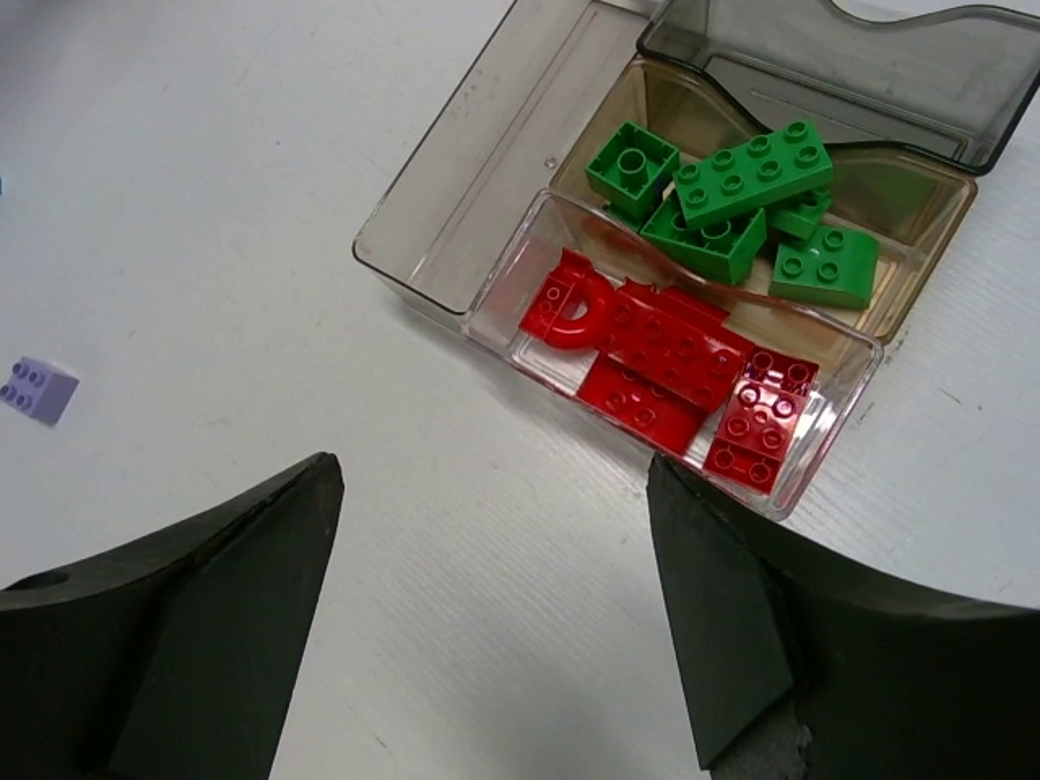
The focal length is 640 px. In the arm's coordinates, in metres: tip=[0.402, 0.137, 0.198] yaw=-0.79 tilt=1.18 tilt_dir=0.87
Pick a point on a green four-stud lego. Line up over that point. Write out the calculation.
Green four-stud lego: at (629, 171)
Spot straight below the gripper: (587, 532)
Error right in the image ≈ 0.032 m
Error up in the image ≈ 0.161 m
Image right, in the arm's axes = (cos(yaw), sin(yaw)) = (cos(-0.79), sin(-0.79)) = (0.704, -0.710)
Image up, in the arm's axes = (-sin(yaw), cos(yaw)) = (0.710, 0.704)
Move = error right × image right + error up × image up = 0.032 × (0.704, -0.710) + 0.161 × (0.710, 0.704) = (0.137, 0.091) m
New position = tip + move = (0.402, 0.137) + (0.137, 0.091) = (0.539, 0.228) m
Distance to move = √(0.137² + 0.091²) = 0.164 m
Already lined up (within 0.02 m)? 0.164 ≥ 0.02, so no
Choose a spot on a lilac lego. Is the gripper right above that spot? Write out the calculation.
Lilac lego: at (38, 389)
Spot straight below the gripper: (587, 532)
Error right in the image ≈ -0.346 m
Error up in the image ≈ 0.092 m
Image right, in the arm's axes = (cos(yaw), sin(yaw)) = (cos(-0.79), sin(-0.79)) = (0.704, -0.710)
Image up, in the arm's axes = (-sin(yaw), cos(yaw)) = (0.710, 0.704)
Move = error right × image right + error up × image up = -0.346 × (0.704, -0.710) + 0.092 × (0.710, 0.704) = (-0.178, 0.310) m
New position = tip + move = (0.402, 0.137) + (-0.178, 0.310) = (0.224, 0.447) m
Distance to move = √((-0.178)² + 0.310²) = 0.357 m
Lined up (within 0.02 m)? 0.357 ≥ 0.02, so no
